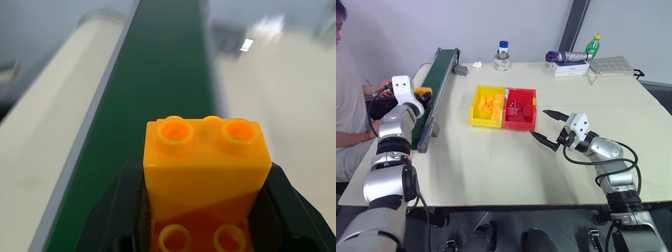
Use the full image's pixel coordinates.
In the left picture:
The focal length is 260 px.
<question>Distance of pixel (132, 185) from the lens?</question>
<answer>7.1 centimetres.</answer>
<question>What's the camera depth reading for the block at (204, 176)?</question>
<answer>6.9 centimetres.</answer>
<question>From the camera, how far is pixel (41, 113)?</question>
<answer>29.2 centimetres.</answer>
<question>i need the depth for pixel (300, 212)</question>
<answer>6.3 centimetres.</answer>
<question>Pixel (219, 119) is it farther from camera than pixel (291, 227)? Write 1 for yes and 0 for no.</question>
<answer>1</answer>
